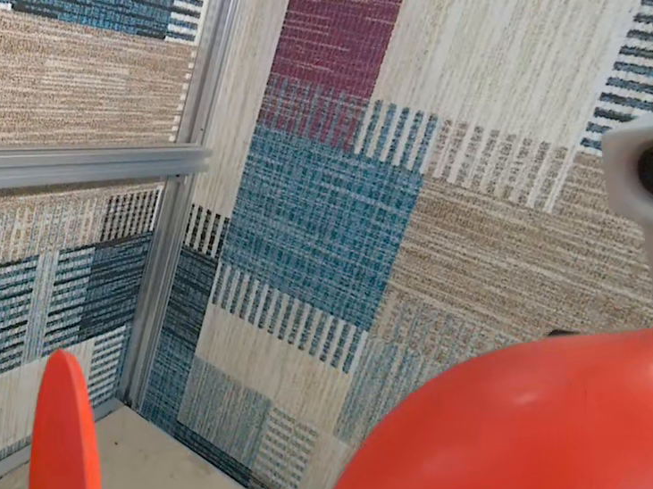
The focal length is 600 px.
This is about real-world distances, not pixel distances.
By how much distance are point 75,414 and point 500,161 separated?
67.8cm

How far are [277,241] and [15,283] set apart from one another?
35.3 cm

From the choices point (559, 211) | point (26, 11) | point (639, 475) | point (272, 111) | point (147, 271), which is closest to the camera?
point (639, 475)

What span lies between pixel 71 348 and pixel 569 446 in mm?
744

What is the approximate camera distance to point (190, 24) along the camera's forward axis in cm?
75.6

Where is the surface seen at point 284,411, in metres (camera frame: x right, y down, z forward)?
(-0.064, 0.216, 0.866)

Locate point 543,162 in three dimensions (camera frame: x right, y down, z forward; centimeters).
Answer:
(20.0, -7.9, 72.2)

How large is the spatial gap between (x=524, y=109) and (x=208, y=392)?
1.733 feet

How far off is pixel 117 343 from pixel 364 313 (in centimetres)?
36.0

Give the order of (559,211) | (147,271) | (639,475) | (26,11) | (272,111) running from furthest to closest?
(147,271) > (272,111) > (559,211) > (26,11) > (639,475)

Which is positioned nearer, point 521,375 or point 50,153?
point 521,375

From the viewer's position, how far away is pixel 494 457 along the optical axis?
0.135 metres

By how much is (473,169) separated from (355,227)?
14.0cm

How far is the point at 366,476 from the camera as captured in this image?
5.46 inches

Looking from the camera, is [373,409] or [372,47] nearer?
[372,47]

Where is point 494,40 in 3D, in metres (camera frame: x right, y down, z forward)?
(0.158, -0.199, 0.718)

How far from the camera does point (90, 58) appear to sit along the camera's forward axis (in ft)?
1.968

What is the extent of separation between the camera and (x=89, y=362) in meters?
0.820

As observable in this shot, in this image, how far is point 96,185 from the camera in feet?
2.278

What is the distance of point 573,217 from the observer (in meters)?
0.722

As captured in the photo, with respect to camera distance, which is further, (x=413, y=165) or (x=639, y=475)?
(x=413, y=165)

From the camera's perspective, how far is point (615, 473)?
0.134m

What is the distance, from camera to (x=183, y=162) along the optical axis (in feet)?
2.496
